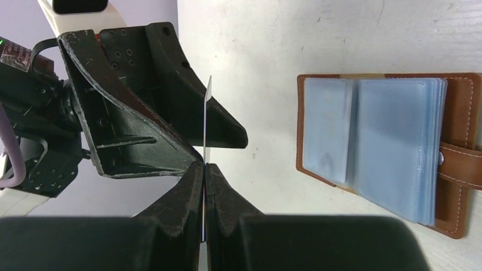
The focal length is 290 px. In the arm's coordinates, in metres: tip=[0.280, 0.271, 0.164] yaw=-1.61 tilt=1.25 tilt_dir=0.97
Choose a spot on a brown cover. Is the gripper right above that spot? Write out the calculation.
Brown cover: at (465, 168)
Spot straight below the gripper: (392, 134)
Gap right in the picture ≈ 0.045 m
Gap up in the picture ≈ -0.005 m
Picture right, in the arm's axes = (cos(yaw), sin(yaw)) = (cos(-1.61), sin(-1.61)) = (-0.039, -0.999)
Picture up, in the arm's axes = (-sin(yaw), cos(yaw)) = (0.999, -0.039)
Move = gap right · picture right + gap up · picture up = 0.045 · (-0.039, -0.999) + (-0.005) · (0.999, -0.039) = (-0.007, -0.045) m
Target = tip + move = (0.280, 0.271) + (-0.007, -0.045) = (0.273, 0.226) m
Distance to move = √((-0.007)² + (-0.045)²) = 0.046 m
Lined up (within 0.02 m)? 0.046 ≥ 0.02, so no
